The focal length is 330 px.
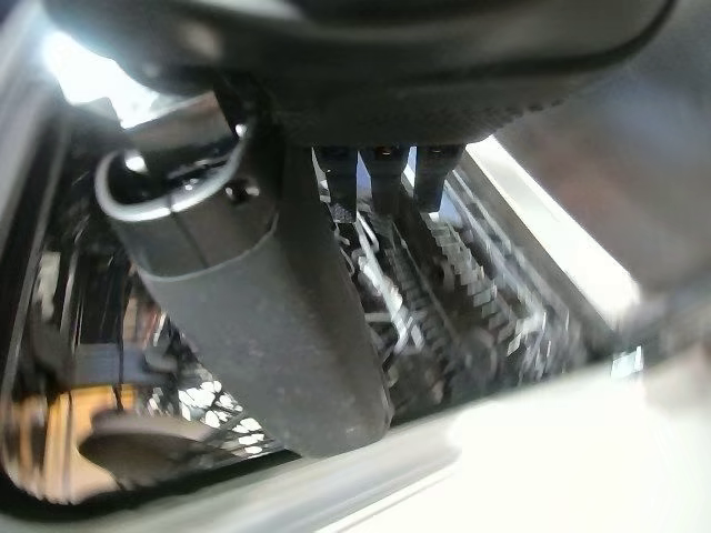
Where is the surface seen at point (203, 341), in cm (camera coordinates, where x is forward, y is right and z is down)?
(6.6, -2.9, 1.2)

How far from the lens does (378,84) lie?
0.170ft

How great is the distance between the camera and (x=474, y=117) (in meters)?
0.06

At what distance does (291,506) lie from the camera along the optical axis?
142 millimetres

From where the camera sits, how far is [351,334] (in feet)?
0.25

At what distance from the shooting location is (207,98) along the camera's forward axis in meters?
0.04

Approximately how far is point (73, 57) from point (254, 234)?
216 mm

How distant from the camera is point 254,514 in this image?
0.14 meters

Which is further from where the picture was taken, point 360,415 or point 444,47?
point 360,415

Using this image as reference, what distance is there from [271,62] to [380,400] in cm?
8.2

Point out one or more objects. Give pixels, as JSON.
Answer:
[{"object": "wire rack", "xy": [444, 278]}]

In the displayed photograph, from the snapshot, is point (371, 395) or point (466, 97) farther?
point (371, 395)

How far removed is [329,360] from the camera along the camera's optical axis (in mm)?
73

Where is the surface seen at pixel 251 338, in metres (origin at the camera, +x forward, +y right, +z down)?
(0.064, -0.019, 0.011)

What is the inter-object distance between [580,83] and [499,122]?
13 mm

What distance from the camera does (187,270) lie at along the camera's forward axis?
5.2 cm

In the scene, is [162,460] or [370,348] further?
[162,460]
